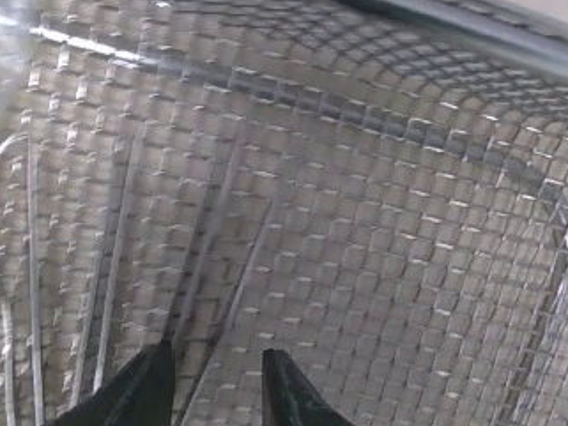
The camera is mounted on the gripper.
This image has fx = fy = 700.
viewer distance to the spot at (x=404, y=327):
17 cm
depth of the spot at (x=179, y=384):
16 cm
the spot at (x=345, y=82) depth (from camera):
16 cm
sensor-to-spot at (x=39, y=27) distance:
14 cm
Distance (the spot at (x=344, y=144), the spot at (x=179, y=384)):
7 cm
